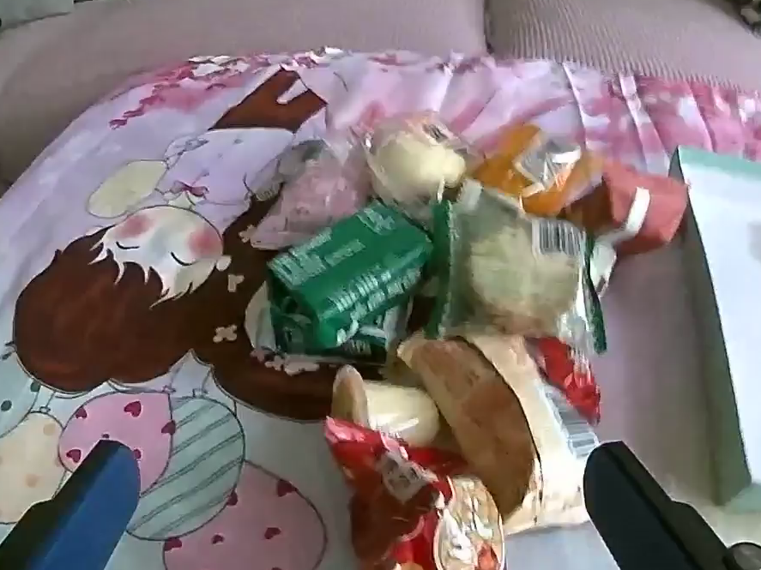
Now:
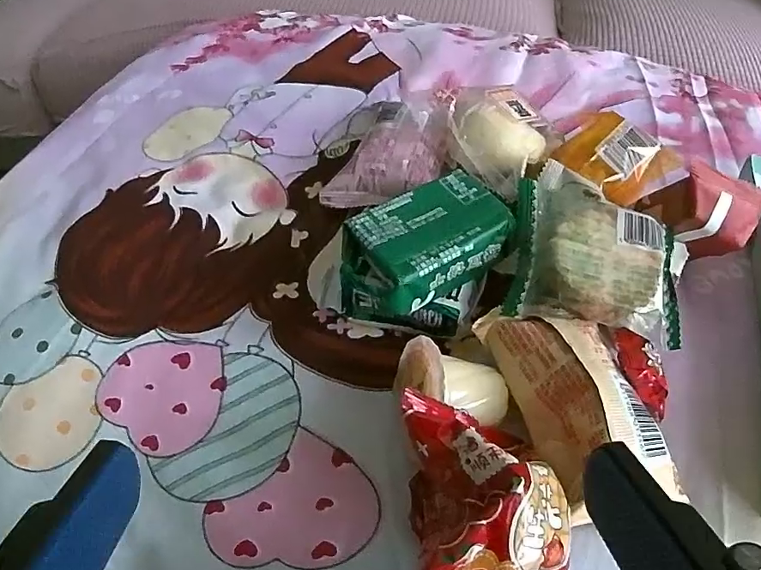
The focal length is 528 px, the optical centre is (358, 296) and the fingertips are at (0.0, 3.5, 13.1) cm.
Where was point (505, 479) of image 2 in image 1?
[426, 496]
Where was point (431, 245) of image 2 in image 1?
[349, 279]
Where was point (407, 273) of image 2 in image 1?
[326, 309]
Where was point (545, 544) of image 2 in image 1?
[475, 554]
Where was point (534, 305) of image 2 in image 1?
[457, 325]
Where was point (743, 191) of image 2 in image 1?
[663, 186]
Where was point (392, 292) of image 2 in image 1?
[315, 328]
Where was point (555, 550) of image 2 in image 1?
[487, 559]
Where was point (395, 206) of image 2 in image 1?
[315, 244]
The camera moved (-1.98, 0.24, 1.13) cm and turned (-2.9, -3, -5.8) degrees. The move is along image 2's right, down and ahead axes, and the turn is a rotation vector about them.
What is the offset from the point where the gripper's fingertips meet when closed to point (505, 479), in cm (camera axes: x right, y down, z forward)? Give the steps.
Same point in image 1: (426, 496)
Lens distortion: too large to triangulate
Depth ≈ 14.2 cm
Right of the camera ≈ 4.2 cm
Down from the camera ≈ 5.3 cm
Offset = (right, down, depth) - fingertips = (4.2, 5.3, 14.2) - (0.0, 3.5, 13.1) = (4.2, 1.8, 1.1) cm
Between the fingers? no
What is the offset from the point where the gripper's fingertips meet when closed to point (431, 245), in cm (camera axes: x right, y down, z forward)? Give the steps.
Same point in image 1: (349, 279)
Lens distortion: small
With the camera's turn undone = (349, 279) rotated by (2.9, 3, 5.8) degrees = (380, 253)
Parallax in x = 380 - 431 = -51 px
Pixels from centre = 380 - 358 = 22 px
Depth = (focal length * move right - pixels from centre * move ahead) / parallax = (528 * (-1.98) - 22 * 1.13) / (-51) = (-1045.44 - 24.86) / (-51) = -1070.3 / (-51) = 21.0 cm
Right of the camera = (x - centre x) * depth / focal length = (431 - 358) * 21.0 / 528 = 2.9 cm
Down from the camera = (y - centre y) * depth / focal length = (245 - 296) * 21.0 / 528 = -2.0 cm
Offset = (right, down, depth) - fingertips = (2.9, -2.0, 21.0) - (0.0, 3.5, 13.1) = (2.9, -5.5, 7.9) cm
Between the fingers? no
